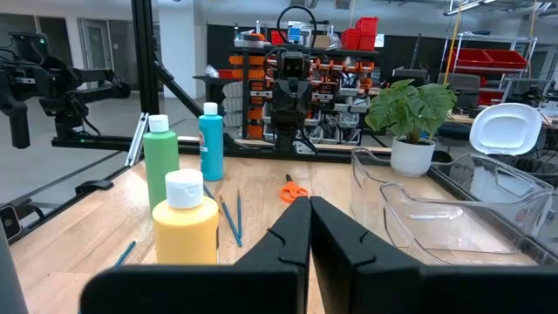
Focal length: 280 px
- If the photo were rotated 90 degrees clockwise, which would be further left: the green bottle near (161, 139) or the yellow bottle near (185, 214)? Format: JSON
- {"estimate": "the yellow bottle"}
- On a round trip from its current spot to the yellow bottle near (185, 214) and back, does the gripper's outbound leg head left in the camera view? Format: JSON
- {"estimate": "yes"}
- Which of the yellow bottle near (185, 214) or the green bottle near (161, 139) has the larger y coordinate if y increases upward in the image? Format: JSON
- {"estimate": "the green bottle"}
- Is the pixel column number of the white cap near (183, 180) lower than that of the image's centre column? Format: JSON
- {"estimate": "yes"}
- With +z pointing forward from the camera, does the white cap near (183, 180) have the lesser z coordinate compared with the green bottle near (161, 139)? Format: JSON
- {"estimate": "yes"}
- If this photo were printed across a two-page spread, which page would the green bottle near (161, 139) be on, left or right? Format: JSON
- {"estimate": "left"}
